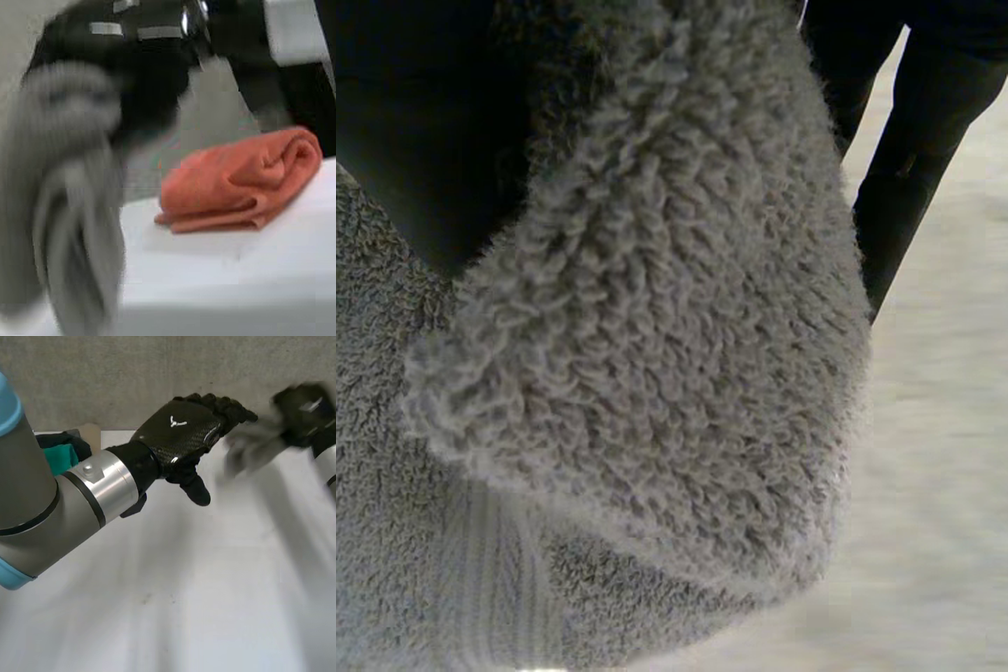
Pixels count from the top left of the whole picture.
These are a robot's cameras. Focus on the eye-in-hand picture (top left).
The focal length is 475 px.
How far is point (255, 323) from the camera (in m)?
0.433
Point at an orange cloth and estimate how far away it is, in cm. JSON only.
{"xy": [243, 179], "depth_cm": 60.3}
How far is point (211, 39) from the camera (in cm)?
32.6
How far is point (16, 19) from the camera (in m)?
0.922
